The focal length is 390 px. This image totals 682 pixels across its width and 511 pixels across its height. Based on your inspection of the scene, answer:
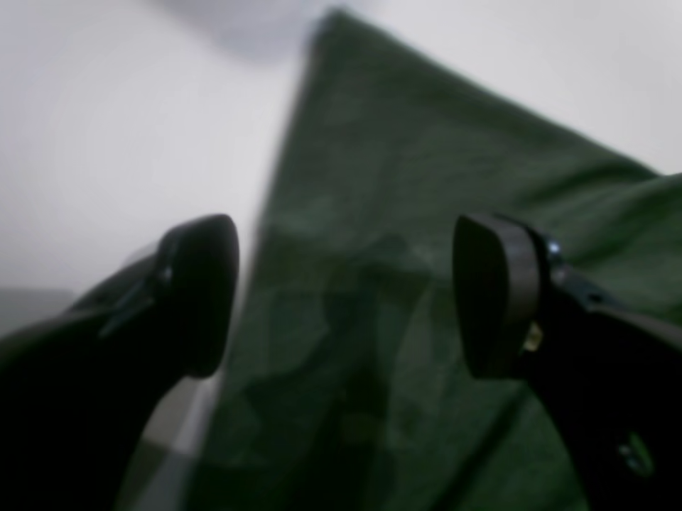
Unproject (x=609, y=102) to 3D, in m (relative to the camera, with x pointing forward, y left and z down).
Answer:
(0.155, -0.111, -0.063)

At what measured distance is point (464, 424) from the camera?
0.423 ft

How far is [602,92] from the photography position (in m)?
0.155

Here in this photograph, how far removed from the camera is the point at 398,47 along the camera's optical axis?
0.135 meters

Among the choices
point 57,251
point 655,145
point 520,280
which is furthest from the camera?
point 655,145

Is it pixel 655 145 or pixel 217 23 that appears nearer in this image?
pixel 217 23

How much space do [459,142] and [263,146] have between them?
0.071 m

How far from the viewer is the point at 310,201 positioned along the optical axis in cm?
12.2

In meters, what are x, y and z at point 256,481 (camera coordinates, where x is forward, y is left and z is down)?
(0.122, 0.027, 0.072)

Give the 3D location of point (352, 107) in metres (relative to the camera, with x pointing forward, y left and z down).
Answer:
(0.133, -0.004, -0.051)

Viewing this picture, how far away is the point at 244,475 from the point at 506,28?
0.181 m

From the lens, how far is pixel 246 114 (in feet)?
0.394

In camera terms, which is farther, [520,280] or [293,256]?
[293,256]

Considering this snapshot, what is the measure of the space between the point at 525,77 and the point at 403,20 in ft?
0.172

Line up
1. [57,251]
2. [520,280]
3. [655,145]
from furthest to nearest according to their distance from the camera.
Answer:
[655,145] > [57,251] > [520,280]

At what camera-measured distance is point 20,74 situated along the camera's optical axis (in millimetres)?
107

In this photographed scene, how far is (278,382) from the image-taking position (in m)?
0.116

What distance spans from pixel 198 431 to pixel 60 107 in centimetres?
10.1

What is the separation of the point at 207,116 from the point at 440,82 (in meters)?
0.083

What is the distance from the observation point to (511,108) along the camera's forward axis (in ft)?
0.481

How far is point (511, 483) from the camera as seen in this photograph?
0.136 metres

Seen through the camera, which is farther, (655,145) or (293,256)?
(655,145)

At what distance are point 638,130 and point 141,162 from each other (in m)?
0.191
